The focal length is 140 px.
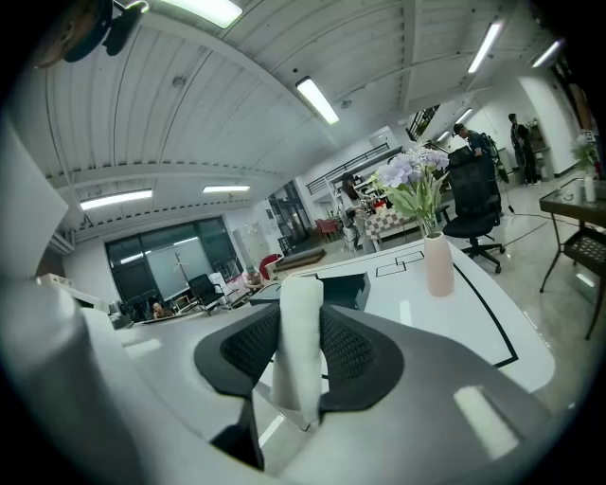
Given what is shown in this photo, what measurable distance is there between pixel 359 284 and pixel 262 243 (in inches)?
185.89

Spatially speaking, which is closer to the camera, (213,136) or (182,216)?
(213,136)

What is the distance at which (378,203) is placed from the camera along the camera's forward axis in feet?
6.570

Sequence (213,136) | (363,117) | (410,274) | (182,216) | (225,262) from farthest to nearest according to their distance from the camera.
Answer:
(225,262) → (182,216) → (363,117) → (213,136) → (410,274)

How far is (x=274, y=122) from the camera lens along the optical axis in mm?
2092

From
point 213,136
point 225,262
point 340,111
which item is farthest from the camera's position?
point 225,262

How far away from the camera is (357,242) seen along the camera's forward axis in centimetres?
230.5

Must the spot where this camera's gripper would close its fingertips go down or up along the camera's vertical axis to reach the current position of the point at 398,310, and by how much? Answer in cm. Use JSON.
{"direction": "down", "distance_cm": 10.1}

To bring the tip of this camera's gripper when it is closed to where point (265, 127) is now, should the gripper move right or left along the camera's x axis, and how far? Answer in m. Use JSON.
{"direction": "left", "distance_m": 0.633}

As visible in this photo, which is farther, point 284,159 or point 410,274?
point 284,159

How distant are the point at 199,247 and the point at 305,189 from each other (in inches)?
174.76

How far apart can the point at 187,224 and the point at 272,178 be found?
3.025 m

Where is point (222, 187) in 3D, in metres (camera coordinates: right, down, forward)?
(-1.722, -1.090, 2.771)

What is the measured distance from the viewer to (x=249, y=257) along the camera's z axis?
4.325 m

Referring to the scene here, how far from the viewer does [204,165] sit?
232.0 cm

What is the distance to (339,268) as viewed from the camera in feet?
2.126

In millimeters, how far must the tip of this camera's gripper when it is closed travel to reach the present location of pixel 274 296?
374

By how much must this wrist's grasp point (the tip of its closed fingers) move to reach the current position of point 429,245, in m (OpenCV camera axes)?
(0.246, -0.037, 0.109)

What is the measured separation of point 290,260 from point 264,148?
347.3cm

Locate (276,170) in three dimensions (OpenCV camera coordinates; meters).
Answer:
(-0.773, -1.999, 4.040)

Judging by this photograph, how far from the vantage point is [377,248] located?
1998 millimetres

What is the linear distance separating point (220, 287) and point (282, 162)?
11.828 ft

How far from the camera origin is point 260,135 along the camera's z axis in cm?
230.5

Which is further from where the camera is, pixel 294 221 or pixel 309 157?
pixel 294 221

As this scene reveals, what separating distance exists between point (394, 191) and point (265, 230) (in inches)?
202.59

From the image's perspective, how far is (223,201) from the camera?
439.7 cm

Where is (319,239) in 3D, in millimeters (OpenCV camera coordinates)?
(740, 71, 5906)
